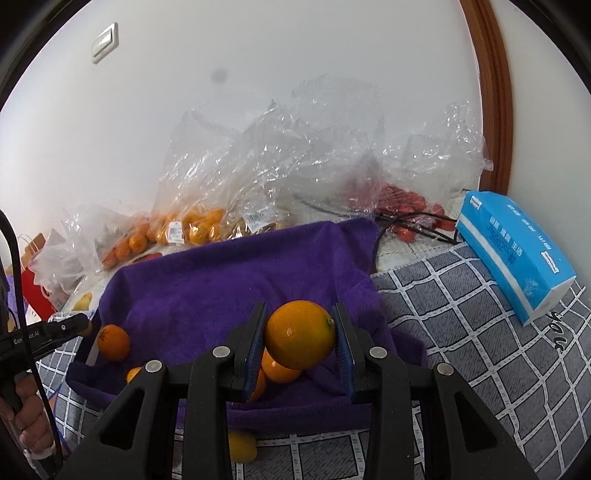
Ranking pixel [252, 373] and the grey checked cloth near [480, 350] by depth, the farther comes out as the grey checked cloth near [480, 350].
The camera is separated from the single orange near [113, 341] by 6.6 inches.
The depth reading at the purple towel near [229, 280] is 10.4 inches.
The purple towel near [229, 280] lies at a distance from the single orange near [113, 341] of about 6.3 inches.
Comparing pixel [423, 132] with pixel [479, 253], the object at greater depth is pixel [423, 132].
